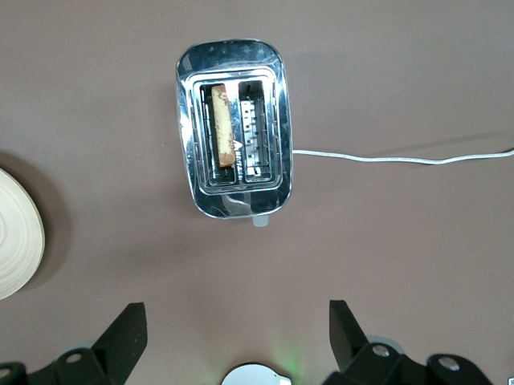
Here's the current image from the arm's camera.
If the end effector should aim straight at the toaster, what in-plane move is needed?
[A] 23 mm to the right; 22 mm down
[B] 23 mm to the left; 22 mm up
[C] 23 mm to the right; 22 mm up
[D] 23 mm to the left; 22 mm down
B
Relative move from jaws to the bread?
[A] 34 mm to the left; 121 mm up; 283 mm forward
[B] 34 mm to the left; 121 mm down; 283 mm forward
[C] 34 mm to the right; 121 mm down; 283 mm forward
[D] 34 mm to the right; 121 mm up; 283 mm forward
A
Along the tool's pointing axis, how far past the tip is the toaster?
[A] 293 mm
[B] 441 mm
A
